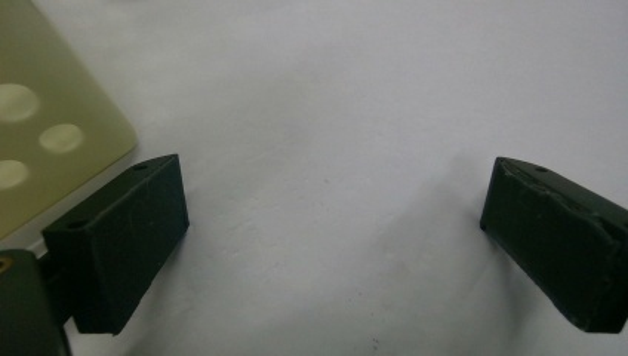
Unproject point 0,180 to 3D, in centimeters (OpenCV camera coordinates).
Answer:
(-9.7, 0.1, 9.9)

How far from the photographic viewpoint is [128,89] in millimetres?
116

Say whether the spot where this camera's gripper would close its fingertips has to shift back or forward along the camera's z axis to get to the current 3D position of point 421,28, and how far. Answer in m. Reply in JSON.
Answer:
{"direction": "forward", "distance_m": 0.022}

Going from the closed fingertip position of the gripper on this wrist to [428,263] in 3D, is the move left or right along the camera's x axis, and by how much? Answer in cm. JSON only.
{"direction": "right", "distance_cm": 2.3}

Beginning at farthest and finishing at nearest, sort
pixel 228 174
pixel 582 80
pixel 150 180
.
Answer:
pixel 582 80 > pixel 228 174 > pixel 150 180

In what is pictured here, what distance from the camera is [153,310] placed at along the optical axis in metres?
0.086

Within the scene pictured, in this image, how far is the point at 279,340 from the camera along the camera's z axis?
0.084m

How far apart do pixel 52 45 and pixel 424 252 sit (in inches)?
6.11

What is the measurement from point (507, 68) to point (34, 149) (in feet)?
0.564

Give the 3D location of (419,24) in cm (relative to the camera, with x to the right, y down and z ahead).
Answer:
(4.4, -6.5, 13.5)

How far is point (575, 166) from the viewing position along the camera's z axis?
0.355 ft

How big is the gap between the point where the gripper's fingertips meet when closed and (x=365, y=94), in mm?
35

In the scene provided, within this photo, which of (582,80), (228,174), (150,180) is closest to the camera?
(150,180)

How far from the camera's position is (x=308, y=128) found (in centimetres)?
11.1

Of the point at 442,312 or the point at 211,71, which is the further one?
the point at 211,71

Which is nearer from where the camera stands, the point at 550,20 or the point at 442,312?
the point at 442,312

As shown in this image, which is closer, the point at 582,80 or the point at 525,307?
the point at 525,307

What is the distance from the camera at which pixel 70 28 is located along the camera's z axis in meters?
0.128

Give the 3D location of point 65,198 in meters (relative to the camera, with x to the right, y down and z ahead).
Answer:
(-0.076, 0.006, 0.098)

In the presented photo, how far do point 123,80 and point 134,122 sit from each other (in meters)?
0.020

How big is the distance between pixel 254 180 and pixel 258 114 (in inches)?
0.99

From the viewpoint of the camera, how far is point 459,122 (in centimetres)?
11.4

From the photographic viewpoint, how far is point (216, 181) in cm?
10.2

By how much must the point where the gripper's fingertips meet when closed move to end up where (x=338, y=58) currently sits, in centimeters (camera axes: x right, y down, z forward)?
(0.0, -4.8, 1.3)

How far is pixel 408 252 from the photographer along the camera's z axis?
0.094 m

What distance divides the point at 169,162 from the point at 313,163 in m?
0.044

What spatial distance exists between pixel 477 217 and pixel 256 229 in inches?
2.68
